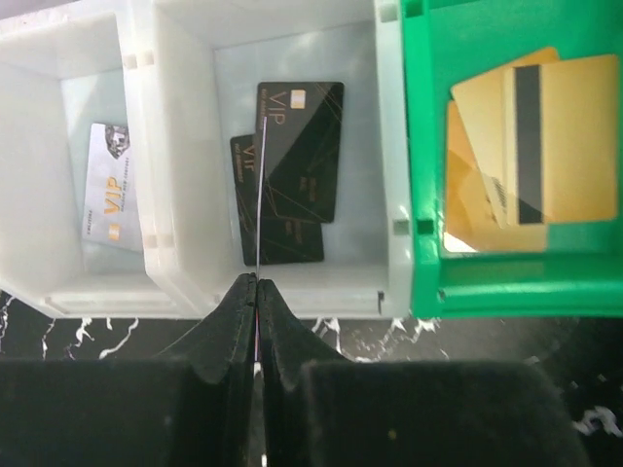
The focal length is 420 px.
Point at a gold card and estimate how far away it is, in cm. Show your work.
Position in the image: (560, 94)
Edges: (560, 61), (564, 222)
Apparent size = √((564 − 560)² + (222 − 61)²) = 161 px
Physical size ≈ 8.5 cm
Depth = focal length × physical size / apparent size = 420 × 8.5 / 161 = 22.2 cm
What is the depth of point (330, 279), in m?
0.244
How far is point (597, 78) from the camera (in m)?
0.215
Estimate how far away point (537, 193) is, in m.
0.229
